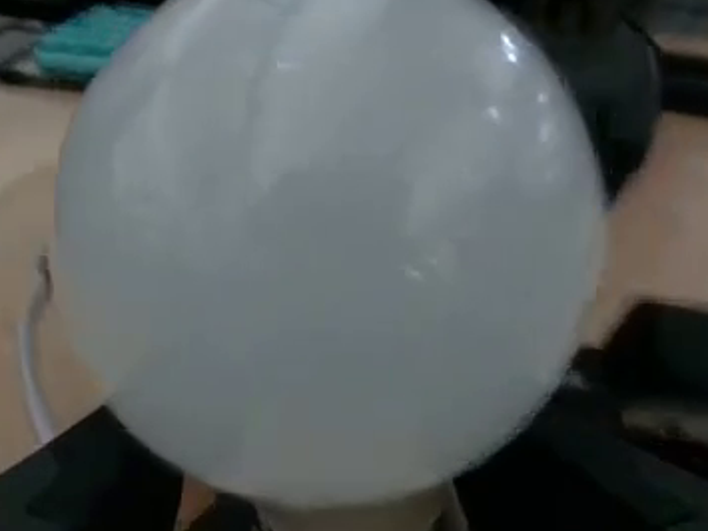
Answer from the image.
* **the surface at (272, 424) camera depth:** 5.9 cm
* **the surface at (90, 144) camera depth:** 6.3 cm
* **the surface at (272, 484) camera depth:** 6.1 cm
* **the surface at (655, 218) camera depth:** 36.4 cm
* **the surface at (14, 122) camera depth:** 39.8 cm
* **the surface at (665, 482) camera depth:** 7.2 cm
